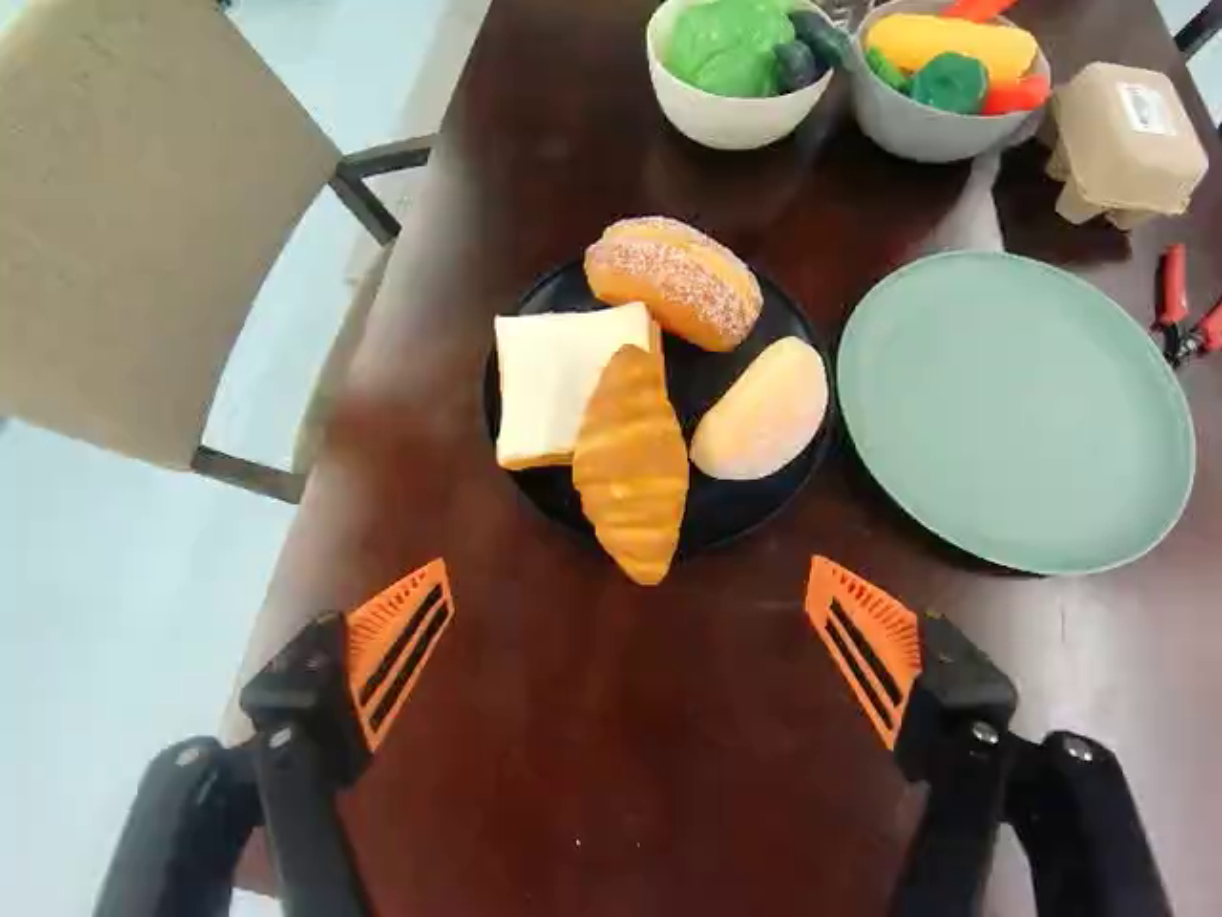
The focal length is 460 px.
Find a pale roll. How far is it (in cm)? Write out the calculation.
Position in the image: (760, 409)
Endpoints: (714, 477), (819, 359)
Span in the image = sqrt((819 - 714)**2 + (477 - 359)**2) = 158 px
Real span ~ 10.4 cm
Distance from the camera = focal length * real span / span in the image = 460 * 10.4 / 158 = 30.3 cm
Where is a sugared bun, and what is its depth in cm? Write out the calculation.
Position in the image: (676, 283)
Endpoints: (597, 240), (757, 316)
Span in the image = sqrt((757 - 597)**2 + (316 - 240)**2) = 177 px
Real span ~ 13.0 cm
Distance from the camera = focal length * real span / span in the image = 460 * 13.0 / 177 = 33.8 cm
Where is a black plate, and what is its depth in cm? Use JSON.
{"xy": [718, 511], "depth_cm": 31.4}
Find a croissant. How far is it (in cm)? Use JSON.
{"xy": [634, 469], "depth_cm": 25.5}
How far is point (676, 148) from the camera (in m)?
0.432
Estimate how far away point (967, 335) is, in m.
0.356
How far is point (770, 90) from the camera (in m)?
0.366
